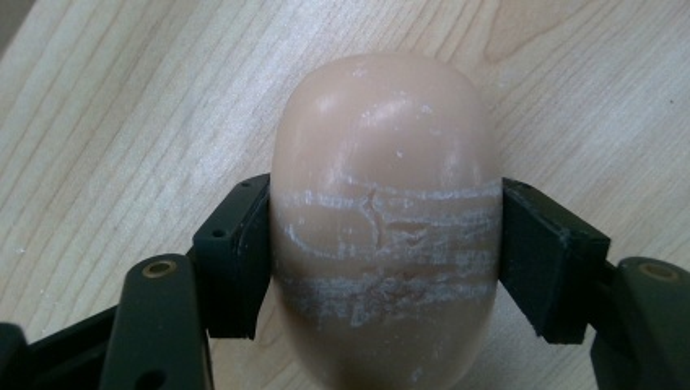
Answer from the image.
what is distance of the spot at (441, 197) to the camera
Approx. 6.7 centimeters

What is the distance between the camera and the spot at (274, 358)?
Approx. 11.5 centimeters

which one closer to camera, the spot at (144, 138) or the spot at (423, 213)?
The spot at (423, 213)

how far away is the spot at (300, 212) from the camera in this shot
Approx. 7.0 centimeters

